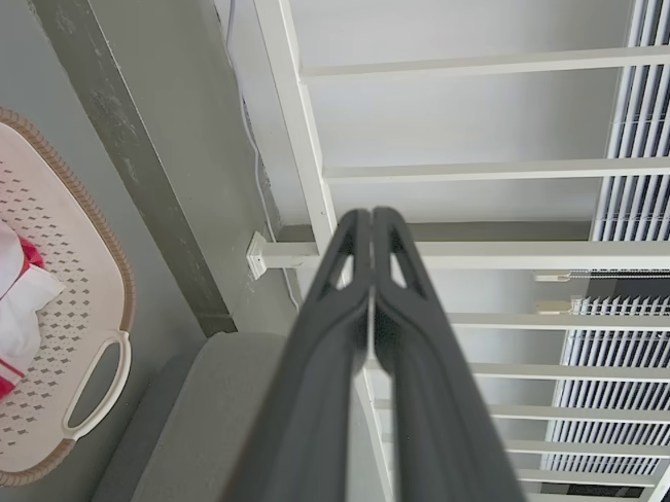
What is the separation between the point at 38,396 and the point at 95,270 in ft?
0.436

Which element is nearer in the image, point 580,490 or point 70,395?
point 70,395

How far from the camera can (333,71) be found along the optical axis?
0.734 metres

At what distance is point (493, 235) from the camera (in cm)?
119.2

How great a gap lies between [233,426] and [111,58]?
496 mm

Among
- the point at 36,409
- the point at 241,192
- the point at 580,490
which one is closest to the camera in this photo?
the point at 36,409

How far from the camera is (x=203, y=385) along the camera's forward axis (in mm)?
734

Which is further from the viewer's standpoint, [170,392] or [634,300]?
[634,300]

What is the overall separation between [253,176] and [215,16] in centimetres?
32.8

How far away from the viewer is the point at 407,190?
114.8cm

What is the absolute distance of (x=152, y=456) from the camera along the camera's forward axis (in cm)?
66.6

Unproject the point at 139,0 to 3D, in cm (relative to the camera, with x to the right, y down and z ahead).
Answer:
(-27.1, -34.7, 66.4)

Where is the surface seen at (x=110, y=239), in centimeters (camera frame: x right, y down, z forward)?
(-23.2, -1.3, 52.6)

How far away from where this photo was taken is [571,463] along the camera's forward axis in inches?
52.15

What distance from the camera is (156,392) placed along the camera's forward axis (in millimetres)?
763

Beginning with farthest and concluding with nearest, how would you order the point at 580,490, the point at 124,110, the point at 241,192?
the point at 580,490 → the point at 241,192 → the point at 124,110

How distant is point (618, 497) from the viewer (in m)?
1.332

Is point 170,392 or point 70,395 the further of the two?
point 170,392

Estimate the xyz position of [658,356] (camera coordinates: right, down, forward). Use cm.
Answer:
(72.9, 23.8, 111.9)

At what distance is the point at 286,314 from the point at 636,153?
85.1 centimetres

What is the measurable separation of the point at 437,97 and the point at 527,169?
29.7 cm

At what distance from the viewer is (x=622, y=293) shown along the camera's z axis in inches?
41.75

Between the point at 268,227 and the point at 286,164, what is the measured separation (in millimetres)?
152
